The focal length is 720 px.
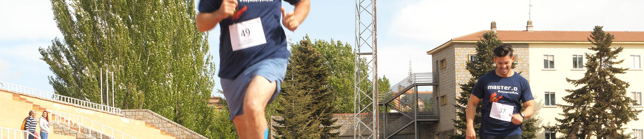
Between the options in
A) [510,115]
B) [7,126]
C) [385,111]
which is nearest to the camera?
[510,115]

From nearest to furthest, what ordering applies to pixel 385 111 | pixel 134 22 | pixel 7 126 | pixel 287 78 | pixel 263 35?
1. pixel 263 35
2. pixel 7 126
3. pixel 134 22
4. pixel 287 78
5. pixel 385 111

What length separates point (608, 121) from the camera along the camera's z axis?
46031 millimetres

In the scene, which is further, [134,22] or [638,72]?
[638,72]

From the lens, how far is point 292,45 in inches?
2447

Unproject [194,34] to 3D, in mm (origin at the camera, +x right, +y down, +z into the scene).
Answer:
(-7218, -2007, 40656)

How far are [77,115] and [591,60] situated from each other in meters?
33.6

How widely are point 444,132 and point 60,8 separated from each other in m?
30.4

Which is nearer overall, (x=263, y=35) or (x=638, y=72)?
(x=263, y=35)

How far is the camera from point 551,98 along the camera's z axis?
180ft

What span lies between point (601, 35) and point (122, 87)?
3085 centimetres

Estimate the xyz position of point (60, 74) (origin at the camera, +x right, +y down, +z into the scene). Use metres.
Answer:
(-14.54, 0.29, 39.91)

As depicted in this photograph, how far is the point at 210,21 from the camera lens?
4.26 meters

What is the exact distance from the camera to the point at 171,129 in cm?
3478

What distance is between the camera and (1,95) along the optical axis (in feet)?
83.8

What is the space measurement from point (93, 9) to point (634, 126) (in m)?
39.3

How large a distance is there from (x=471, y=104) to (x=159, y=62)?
106 feet

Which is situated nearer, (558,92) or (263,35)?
(263,35)

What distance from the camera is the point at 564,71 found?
5525cm

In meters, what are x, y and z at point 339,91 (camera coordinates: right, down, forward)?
(1.98, 2.45, 79.31)

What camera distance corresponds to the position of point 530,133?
45.8m

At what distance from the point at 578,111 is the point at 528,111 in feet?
137

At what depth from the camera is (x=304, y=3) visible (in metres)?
4.55
